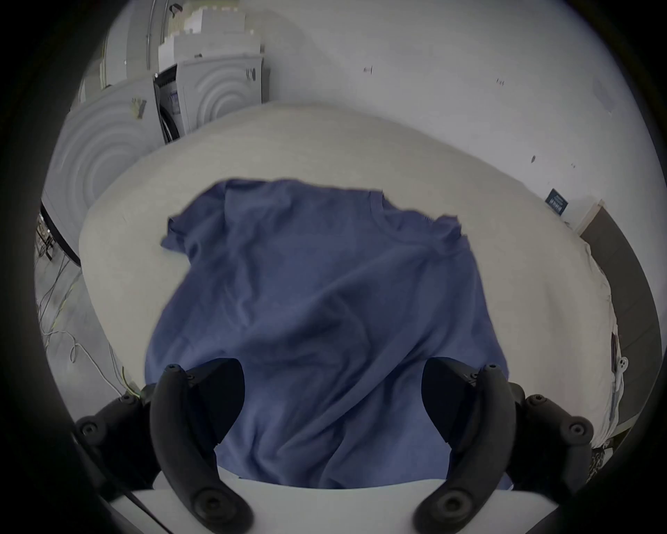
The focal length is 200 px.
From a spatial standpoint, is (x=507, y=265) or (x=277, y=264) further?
(x=507, y=265)

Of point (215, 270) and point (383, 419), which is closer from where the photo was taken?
point (383, 419)

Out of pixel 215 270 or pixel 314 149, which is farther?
pixel 314 149

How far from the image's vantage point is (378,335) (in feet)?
0.537

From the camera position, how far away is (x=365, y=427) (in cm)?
11.8

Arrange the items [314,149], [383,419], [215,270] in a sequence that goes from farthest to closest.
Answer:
[314,149] > [215,270] > [383,419]

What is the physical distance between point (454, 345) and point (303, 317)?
152mm

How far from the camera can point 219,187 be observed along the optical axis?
23.9 centimetres

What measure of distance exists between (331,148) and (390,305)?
37.1 cm

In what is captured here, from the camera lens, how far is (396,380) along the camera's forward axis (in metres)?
0.143

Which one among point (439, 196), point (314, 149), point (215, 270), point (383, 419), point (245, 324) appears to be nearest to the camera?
point (383, 419)

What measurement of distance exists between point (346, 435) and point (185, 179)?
1.499 feet

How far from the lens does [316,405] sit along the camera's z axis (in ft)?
0.407

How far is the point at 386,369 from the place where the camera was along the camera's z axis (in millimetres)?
143

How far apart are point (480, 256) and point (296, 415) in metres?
0.310

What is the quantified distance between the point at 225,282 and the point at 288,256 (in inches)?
2.79

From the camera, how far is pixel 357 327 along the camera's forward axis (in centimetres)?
16.3

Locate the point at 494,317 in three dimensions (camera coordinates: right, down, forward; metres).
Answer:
(0.201, 0.062, 0.188)

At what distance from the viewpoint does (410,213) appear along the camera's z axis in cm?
26.7

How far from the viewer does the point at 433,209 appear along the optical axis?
29.6 cm

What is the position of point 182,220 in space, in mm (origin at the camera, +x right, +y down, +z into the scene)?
(-189, -59, 194)

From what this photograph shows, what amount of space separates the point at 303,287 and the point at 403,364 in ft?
0.382

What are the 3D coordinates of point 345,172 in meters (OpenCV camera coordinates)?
(0.020, -0.171, 0.327)
